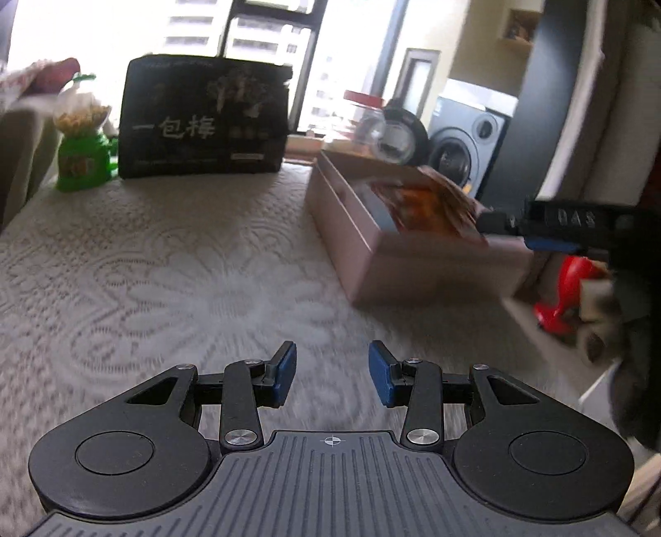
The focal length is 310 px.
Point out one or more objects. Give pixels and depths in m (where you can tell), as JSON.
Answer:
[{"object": "green-based snack bag", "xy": [81, 136], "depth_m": 0.259}, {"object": "red-orange snack packet", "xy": [426, 203], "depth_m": 0.288}, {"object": "pink cardboard box", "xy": [351, 231], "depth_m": 0.251}, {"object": "white lace tablecloth", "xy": [174, 289]}]

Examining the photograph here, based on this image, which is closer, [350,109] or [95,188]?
[95,188]

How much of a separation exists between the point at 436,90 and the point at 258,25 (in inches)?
56.38

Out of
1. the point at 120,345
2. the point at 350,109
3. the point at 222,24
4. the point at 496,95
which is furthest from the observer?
the point at 222,24

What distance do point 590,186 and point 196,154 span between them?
5.627ft

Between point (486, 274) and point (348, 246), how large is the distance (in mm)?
136

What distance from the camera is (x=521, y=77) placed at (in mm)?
1586

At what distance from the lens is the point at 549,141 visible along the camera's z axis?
43.31 inches

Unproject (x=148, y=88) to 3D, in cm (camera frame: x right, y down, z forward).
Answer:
(-22.8, -22.9, 28.5)

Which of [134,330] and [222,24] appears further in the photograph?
[222,24]

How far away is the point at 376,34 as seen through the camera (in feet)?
6.854

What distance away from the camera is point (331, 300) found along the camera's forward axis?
0.245m

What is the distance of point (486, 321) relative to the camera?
27.1 cm

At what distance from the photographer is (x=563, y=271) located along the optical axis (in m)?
1.139

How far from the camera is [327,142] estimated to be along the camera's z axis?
1.421 feet

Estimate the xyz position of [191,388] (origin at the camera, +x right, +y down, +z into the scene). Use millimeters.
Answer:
(-41, 34, 80)

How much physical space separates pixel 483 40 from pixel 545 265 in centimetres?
159.9

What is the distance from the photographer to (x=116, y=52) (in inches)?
58.16
